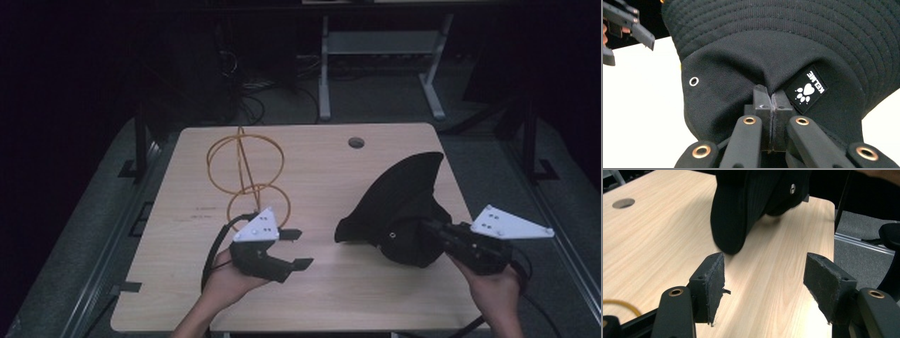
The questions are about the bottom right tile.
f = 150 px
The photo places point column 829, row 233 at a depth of 0.35 metres.
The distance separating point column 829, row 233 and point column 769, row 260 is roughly 0.17 metres.
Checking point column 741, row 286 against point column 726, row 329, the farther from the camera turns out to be point column 741, row 286.
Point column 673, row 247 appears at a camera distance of 0.30 metres.
